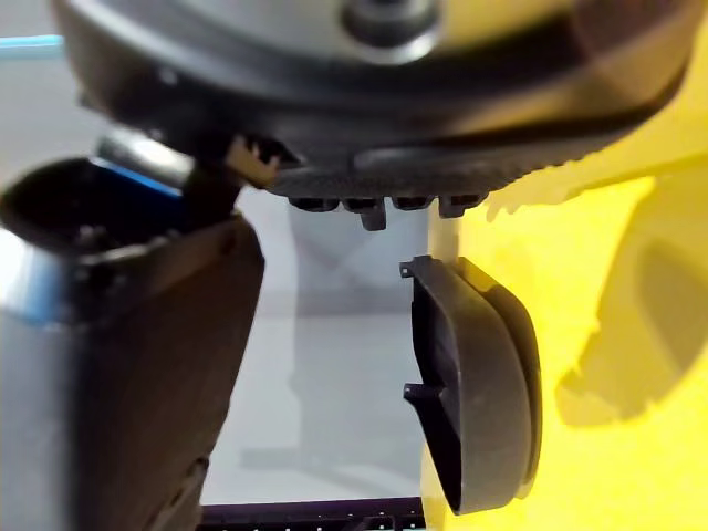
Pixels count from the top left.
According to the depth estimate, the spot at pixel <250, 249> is 6 centimetres from the camera.
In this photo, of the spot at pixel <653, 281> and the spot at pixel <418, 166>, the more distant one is the spot at pixel <653, 281>.
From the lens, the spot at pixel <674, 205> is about 9 centimetres away.
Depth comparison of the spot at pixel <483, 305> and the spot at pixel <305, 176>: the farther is the spot at pixel <483, 305>.
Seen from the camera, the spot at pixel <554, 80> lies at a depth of 5 centimetres.
